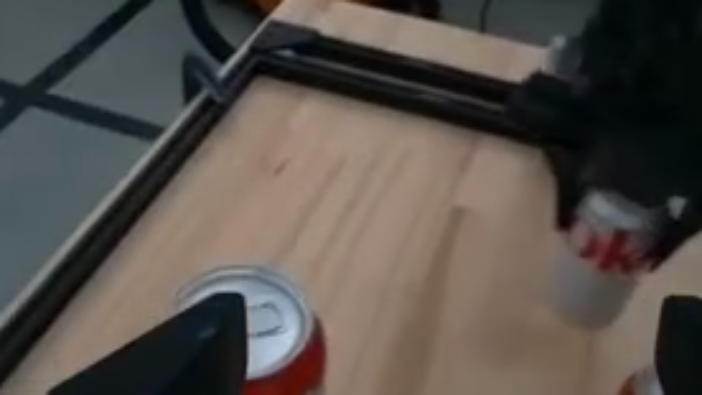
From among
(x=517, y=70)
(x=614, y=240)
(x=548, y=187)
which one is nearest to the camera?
(x=614, y=240)

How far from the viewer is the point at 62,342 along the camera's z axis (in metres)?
0.61

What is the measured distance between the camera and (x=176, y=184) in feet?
2.44

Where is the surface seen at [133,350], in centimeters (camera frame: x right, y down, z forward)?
(-2.3, 1.6, 8.7)

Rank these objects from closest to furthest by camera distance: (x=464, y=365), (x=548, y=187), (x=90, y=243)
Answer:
(x=464, y=365), (x=90, y=243), (x=548, y=187)

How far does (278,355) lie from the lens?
11.42 inches

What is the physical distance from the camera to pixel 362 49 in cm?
90.3

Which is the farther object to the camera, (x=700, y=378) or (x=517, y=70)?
(x=517, y=70)

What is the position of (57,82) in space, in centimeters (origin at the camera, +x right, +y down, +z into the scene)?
(-78.6, -30.7, 223.6)

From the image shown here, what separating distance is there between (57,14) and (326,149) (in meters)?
1.96

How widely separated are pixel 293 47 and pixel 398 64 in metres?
0.12

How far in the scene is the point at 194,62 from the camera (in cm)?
83.8

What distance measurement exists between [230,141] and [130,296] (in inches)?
8.19

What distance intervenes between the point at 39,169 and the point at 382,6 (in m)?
1.10

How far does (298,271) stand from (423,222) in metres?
0.12

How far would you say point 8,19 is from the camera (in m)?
2.46

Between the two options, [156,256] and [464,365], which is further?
[156,256]

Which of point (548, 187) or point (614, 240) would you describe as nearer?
point (614, 240)

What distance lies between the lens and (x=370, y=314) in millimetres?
646

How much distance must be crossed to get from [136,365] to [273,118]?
2.475 ft

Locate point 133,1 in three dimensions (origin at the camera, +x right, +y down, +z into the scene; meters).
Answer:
(-0.670, -0.606, 2.569)

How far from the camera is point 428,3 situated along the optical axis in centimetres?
247.6

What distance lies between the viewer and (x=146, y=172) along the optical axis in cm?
73.4
